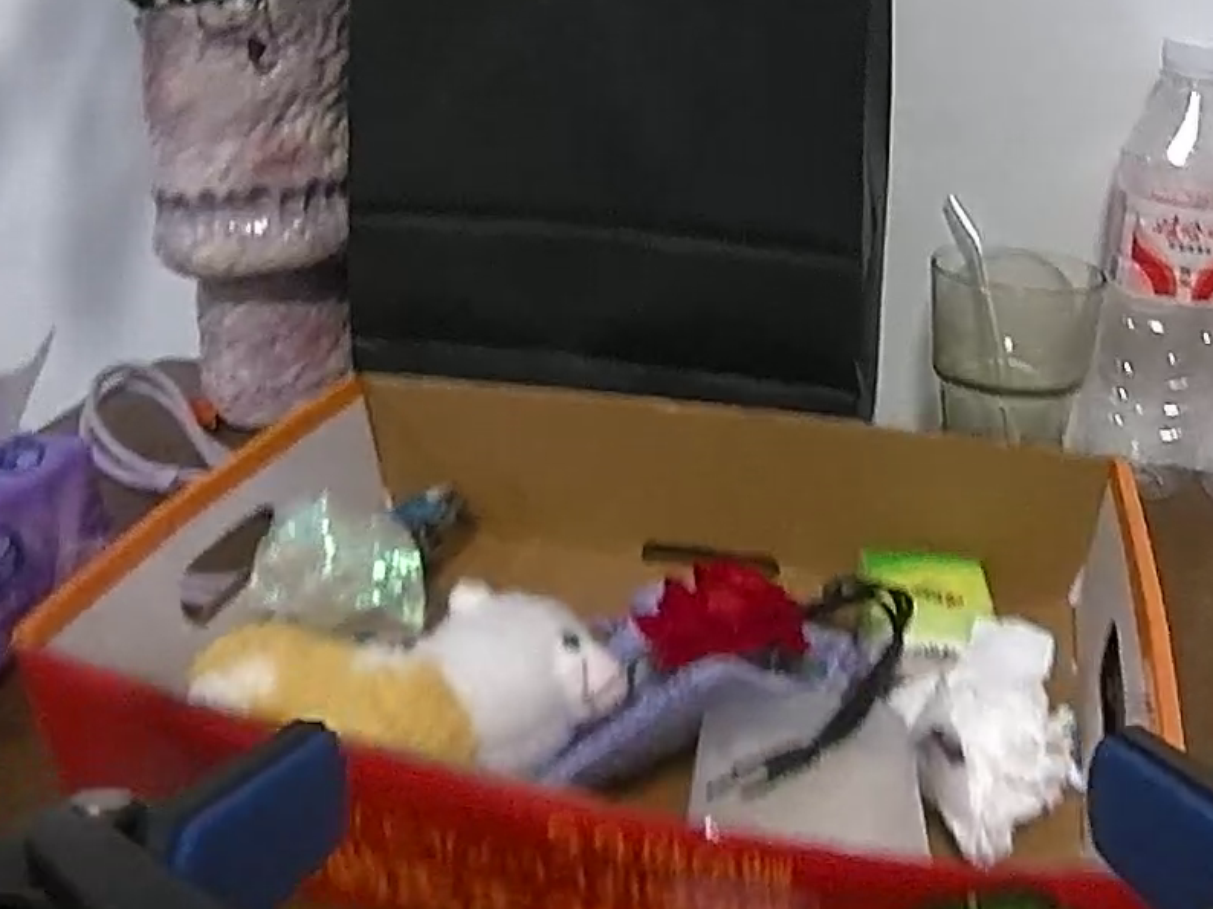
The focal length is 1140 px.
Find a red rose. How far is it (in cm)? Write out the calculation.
Pixel: (737, 614)
Edge pixels: (639, 623), (798, 604)
Apparent size = √((798 − 639)² + (623 − 604)²) = 160 px
True size ≈ 5.4 cm
Depth = focal length × true size / apparent size = 1140 × 5.4 / 160 = 38.5 cm
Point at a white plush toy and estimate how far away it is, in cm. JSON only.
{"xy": [507, 676], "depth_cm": 34.0}
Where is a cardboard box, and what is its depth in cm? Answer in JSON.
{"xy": [584, 491], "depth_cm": 49.5}
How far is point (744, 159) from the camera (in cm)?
48.0
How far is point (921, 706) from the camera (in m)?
0.344
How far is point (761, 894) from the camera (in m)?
0.254
